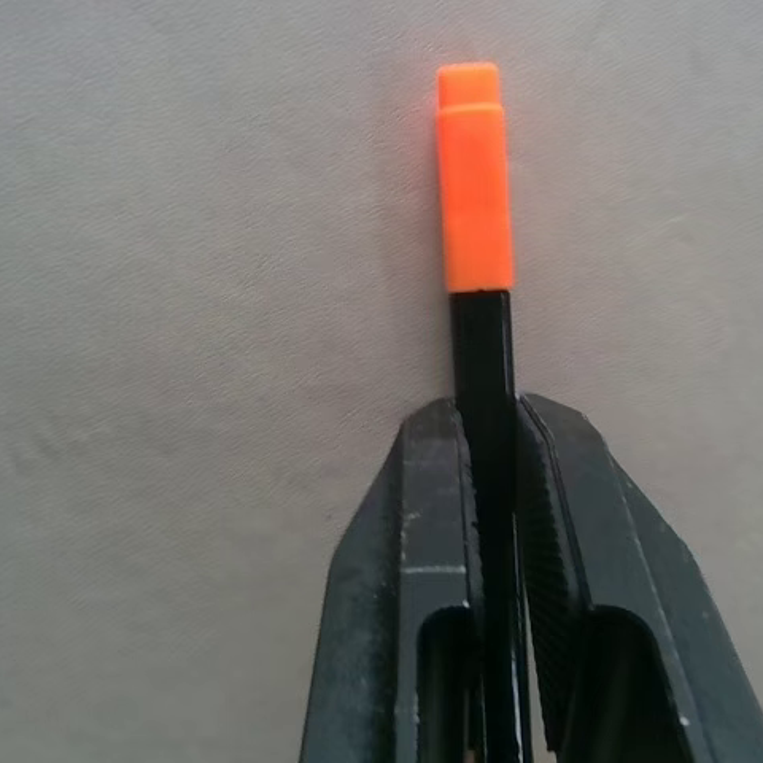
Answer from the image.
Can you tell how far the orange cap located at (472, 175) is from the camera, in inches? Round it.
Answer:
That's 4 inches.
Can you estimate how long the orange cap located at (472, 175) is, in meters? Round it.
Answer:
Around 0.03 meters, longest side.
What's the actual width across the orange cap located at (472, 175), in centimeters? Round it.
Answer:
1 centimeter
